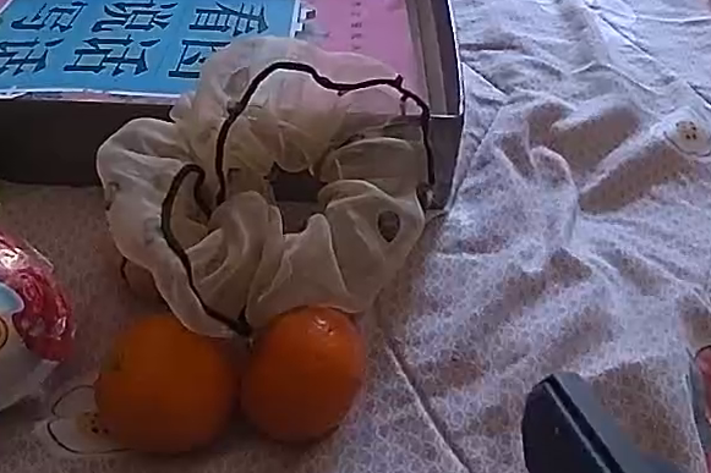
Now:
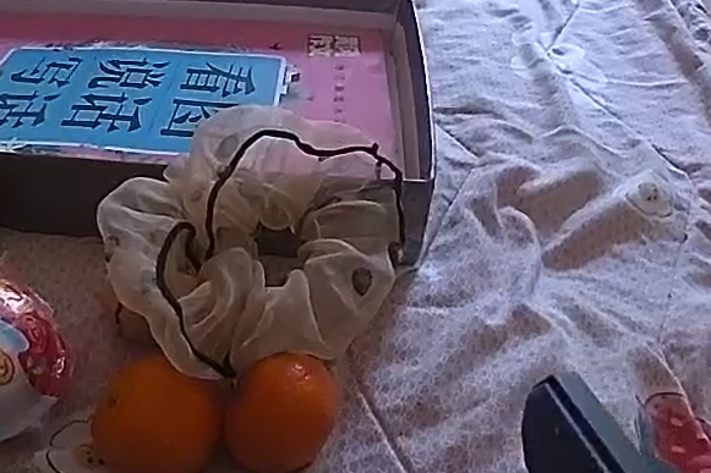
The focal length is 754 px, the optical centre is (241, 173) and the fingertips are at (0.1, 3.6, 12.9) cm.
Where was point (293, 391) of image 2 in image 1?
[316, 348]
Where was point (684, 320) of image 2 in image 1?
out of view
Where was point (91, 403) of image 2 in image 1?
[95, 367]
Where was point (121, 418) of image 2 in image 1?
[127, 382]
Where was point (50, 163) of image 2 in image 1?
[52, 109]
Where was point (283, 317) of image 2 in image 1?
[303, 267]
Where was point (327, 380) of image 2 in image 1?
[353, 336]
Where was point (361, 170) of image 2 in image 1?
[384, 105]
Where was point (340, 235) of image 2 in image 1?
[364, 175]
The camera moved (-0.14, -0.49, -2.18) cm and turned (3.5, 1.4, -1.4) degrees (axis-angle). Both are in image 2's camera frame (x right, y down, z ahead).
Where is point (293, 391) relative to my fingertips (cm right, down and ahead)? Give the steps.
Match in image 1: (316, 348)
Lens distortion: small
Without the rotation = (316, 348) rotated by (-3.5, -1.4, 1.4) degrees = (294, 398)
Shift in y = 398 - 391 = 7 px, too small to triangulate
Depth ≈ 21.0 cm
Right of the camera ≈ 1.5 cm
Down from the camera ≈ 6.3 cm
From the fingertips = (right, down, depth) - fingertips = (1.5, 6.3, 21.0) - (0.1, 3.6, 12.9) = (1.4, 2.7, 8.1) cm
Would the fingertips close on that exact spot? no
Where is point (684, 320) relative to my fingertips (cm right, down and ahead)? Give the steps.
Match in image 1: out of view, so can't triangulate
Depth ≈ 25.7 cm
Right of the camera ≈ 17.5 cm
Down from the camera ≈ 5.8 cm
From the fingertips = (right, down, depth) - fingertips = (17.5, 5.8, 25.7) - (0.1, 3.6, 12.9) = (17.4, 2.2, 12.8) cm
Would the fingertips close on that exact spot? no
